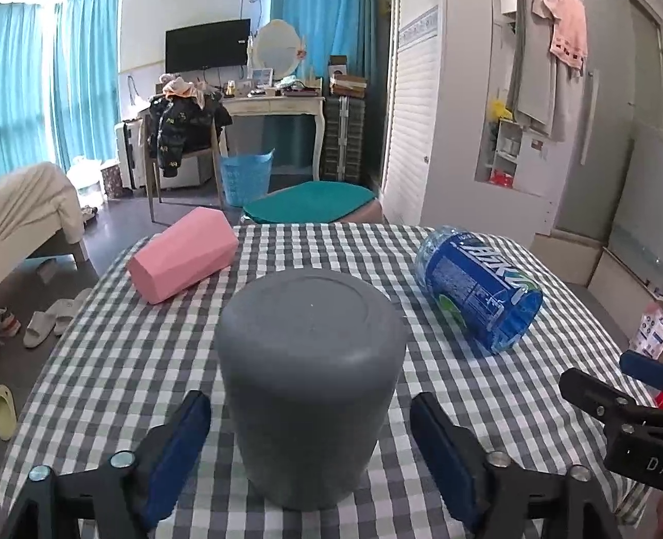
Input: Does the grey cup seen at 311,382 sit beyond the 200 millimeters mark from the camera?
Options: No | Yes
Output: No
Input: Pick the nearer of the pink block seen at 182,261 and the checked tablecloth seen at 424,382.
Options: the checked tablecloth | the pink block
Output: the checked tablecloth
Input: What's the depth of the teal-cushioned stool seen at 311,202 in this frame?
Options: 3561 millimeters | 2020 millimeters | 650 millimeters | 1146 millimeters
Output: 650 millimeters
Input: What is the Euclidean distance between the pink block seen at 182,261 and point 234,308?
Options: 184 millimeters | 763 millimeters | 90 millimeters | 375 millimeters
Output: 184 millimeters
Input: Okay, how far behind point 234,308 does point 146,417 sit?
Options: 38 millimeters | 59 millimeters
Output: 59 millimeters
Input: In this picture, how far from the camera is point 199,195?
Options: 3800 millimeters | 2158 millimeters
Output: 2158 millimeters
